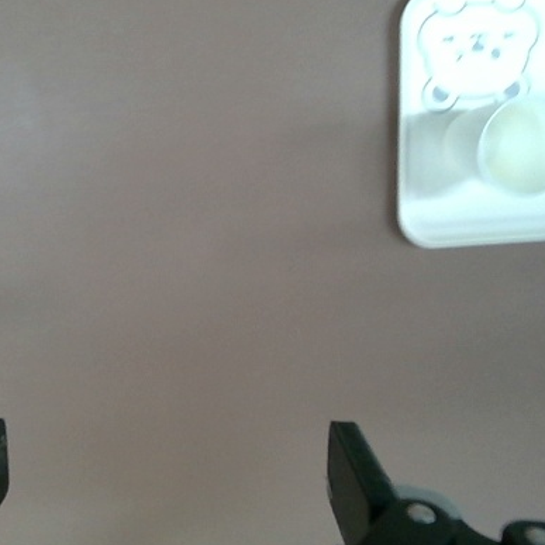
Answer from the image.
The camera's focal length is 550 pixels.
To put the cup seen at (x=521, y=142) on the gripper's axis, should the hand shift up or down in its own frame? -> Up.
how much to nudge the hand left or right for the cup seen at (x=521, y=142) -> 27.7 centimeters to the right.
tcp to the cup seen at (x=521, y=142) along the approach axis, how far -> 30.0 centimeters.
